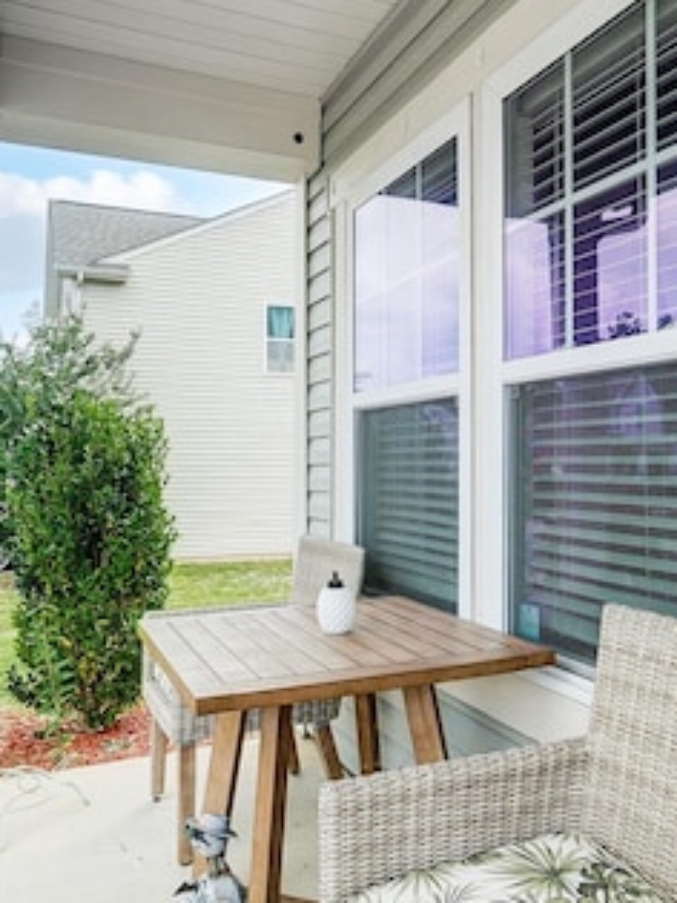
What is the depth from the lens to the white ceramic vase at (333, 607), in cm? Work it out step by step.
Edge pixels: (336, 571), (333, 635)
True size across the line of sight ~ 19.9 cm
Size in the image = sqrt((336 - 333)**2 + (635 - 571)**2) = 64 px
Focal length ~ 780 px
Depth = focal length * true size / size in the image = 780 * 19.9 / 64 = 242.5 cm
